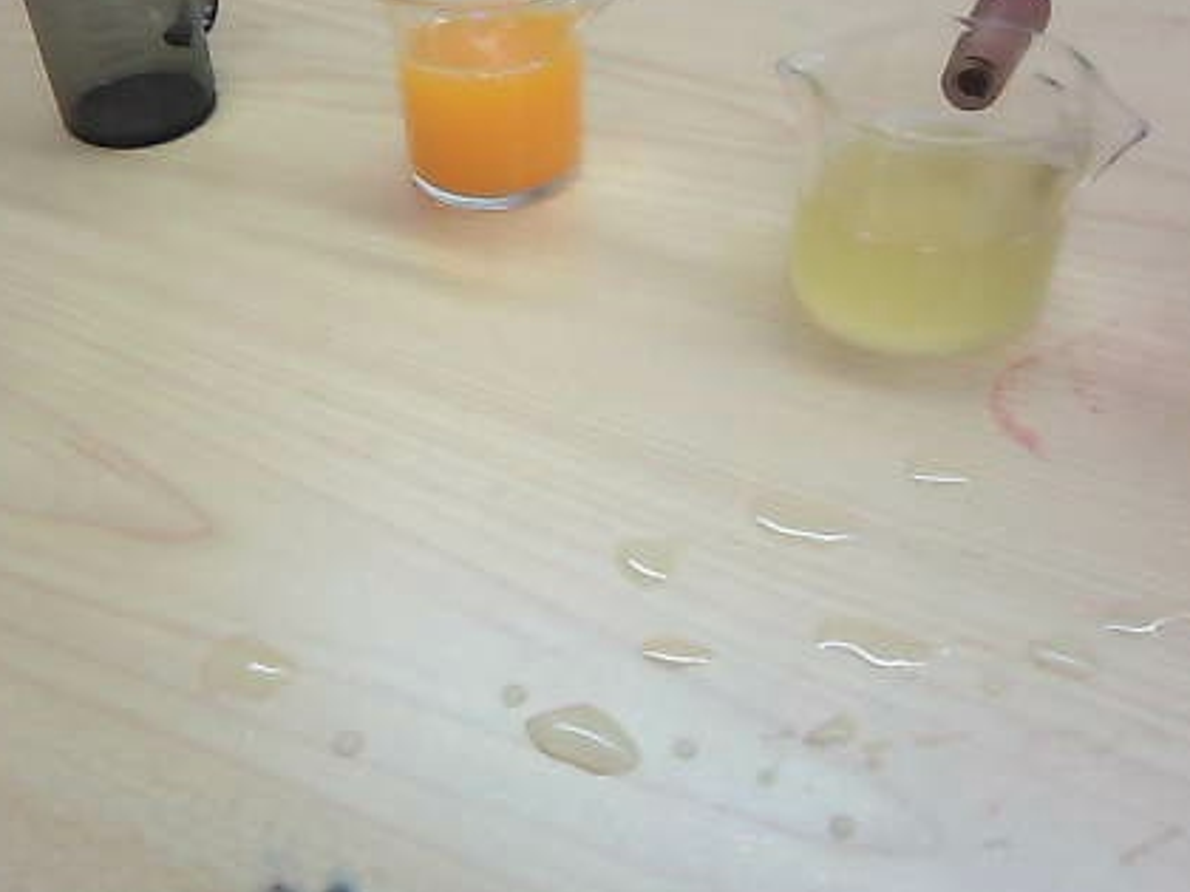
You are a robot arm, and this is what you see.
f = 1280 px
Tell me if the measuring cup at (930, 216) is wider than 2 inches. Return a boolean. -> True
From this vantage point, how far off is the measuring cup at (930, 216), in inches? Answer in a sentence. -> From the lens, the measuring cup at (930, 216) is about 10.9 inches away.
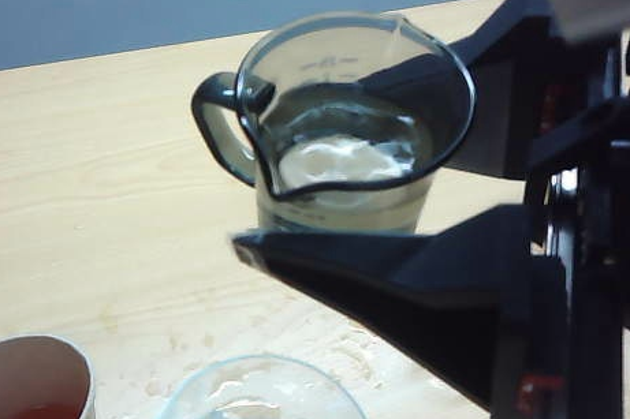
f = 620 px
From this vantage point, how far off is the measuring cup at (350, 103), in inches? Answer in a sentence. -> From the lens, the measuring cup at (350, 103) is about 6.8 inches away.
